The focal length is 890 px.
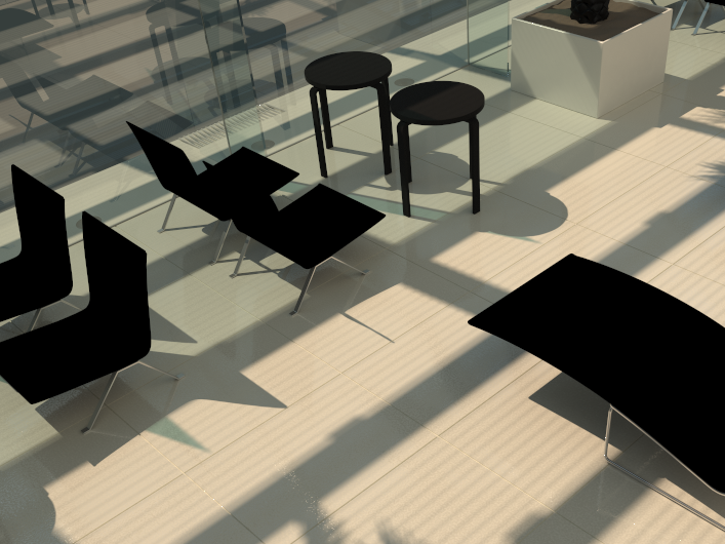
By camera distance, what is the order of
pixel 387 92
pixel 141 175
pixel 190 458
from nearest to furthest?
pixel 190 458
pixel 141 175
pixel 387 92

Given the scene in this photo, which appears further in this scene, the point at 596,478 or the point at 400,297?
the point at 400,297

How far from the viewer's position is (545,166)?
7.34 metres

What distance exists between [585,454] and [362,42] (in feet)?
15.6

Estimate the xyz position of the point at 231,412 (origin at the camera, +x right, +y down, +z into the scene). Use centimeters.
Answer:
(-76, 81, 519)

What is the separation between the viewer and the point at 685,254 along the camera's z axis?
6118mm

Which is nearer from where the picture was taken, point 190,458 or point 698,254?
point 190,458

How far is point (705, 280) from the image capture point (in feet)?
19.1

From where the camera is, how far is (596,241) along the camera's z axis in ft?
20.8

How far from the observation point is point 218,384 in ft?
17.8

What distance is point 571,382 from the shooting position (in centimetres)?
512

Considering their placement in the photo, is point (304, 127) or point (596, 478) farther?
point (304, 127)

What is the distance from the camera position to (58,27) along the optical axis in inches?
252

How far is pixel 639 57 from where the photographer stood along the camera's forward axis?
26.5 feet

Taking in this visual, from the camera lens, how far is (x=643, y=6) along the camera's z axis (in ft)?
27.4

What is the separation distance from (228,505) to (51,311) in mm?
2374

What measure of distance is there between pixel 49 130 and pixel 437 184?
284 cm

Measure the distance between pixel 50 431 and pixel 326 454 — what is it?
1645 mm

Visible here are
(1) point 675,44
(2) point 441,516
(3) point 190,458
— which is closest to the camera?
(2) point 441,516

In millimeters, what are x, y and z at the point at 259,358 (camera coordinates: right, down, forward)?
(-636, 541, 5586)

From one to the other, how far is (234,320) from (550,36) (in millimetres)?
3965

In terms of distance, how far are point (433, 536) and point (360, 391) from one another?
1.20 metres

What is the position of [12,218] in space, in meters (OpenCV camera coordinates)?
(-2.45, -0.35, 6.59)
